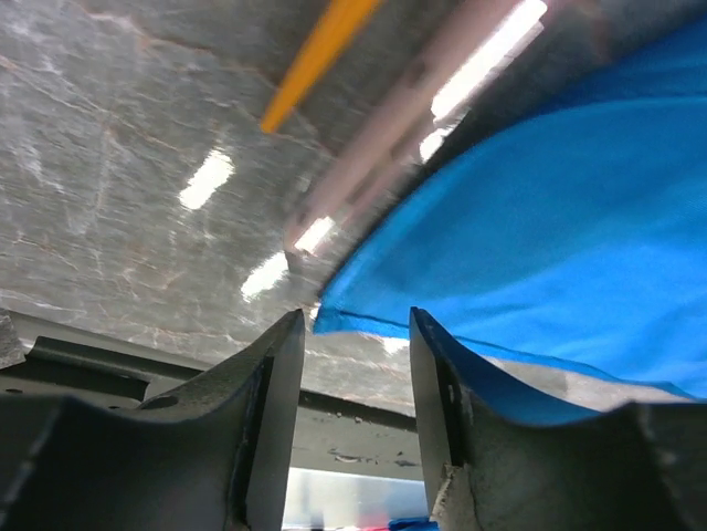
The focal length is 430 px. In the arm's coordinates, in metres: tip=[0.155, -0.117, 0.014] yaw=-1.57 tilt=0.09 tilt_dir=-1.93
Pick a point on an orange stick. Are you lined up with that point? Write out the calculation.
Orange stick: pixel (345, 17)
Going straight down, the gripper lands at: (352, 297)
Error right in the image ≈ -0.001 m
Error up in the image ≈ 0.098 m
Image right, in the arm's axes = (cos(yaw), sin(yaw)) = (cos(-1.57), sin(-1.57)) = (0.001, -1.000)
Image up, in the arm's axes = (-sin(yaw), cos(yaw)) = (1.000, 0.001)
Move = error right * image right + error up * image up = -0.001 * (0.001, -1.000) + 0.098 * (1.000, 0.001) = (0.098, 0.001) m
New position = tip + move = (0.155, -0.117) + (0.098, 0.001) = (0.253, -0.116) m
Length of the move = sqrt(0.098^2 + 0.001^2) = 0.098 m
Lined up (within 0.02 m)? 0.098 >= 0.02, so no
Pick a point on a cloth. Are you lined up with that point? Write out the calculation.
Cloth: pixel (554, 248)
Going straight down, the gripper lands at: (352, 297)
Error right in the image ≈ 0.065 m
Error up in the image ≈ 0.023 m
Image right, in the arm's axes = (cos(yaw), sin(yaw)) = (cos(-1.57), sin(-1.57)) = (0.001, -1.000)
Image up, in the arm's axes = (-sin(yaw), cos(yaw)) = (1.000, 0.001)
Move = error right * image right + error up * image up = 0.065 * (0.001, -1.000) + 0.023 * (1.000, 0.001) = (0.023, -0.065) m
New position = tip + move = (0.155, -0.117) + (0.023, -0.065) = (0.178, -0.182) m
Length of the move = sqrt(0.023^2 + (-0.065)^2) = 0.069 m
Lined up (within 0.02 m)? 0.069 >= 0.02, so no
